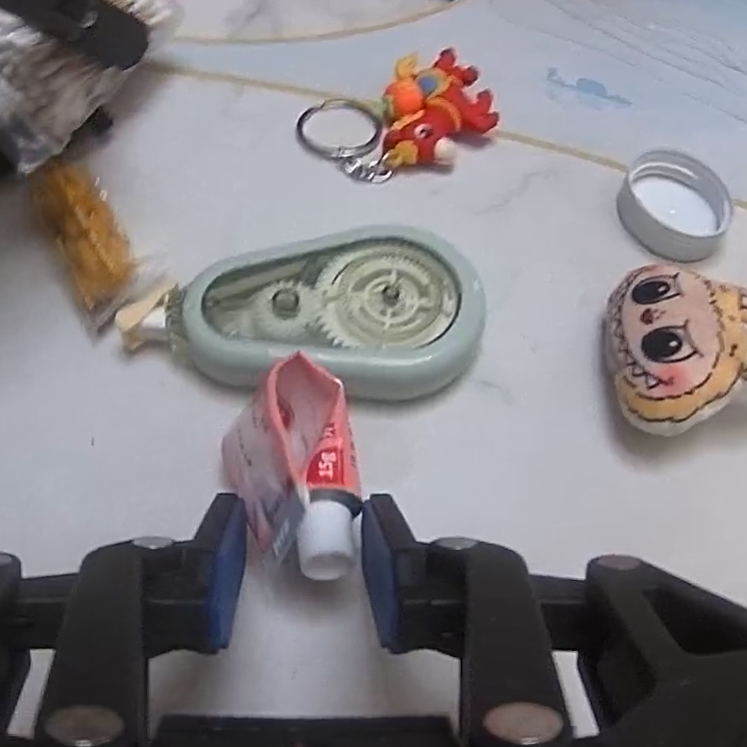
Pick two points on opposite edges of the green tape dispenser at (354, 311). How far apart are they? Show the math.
Actual size ≈ 8.4 cm
Opposite edges: (171, 296), (484, 322)
Size in pixels = √((484 − 171)² + (322 − 296)²) = 314 px
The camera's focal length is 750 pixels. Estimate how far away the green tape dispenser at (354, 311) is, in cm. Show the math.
Depth = focal length × actual size / size in pixels = 750 × 8.4 / 314 = 20.1 cm
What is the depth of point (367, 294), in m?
0.200
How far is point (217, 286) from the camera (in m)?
0.202
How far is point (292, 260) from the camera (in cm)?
20.6
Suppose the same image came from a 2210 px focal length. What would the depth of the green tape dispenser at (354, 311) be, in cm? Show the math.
Depth = focal length × actual size / size in pixels = 2210 × 8.4 / 314 = 59.1 cm
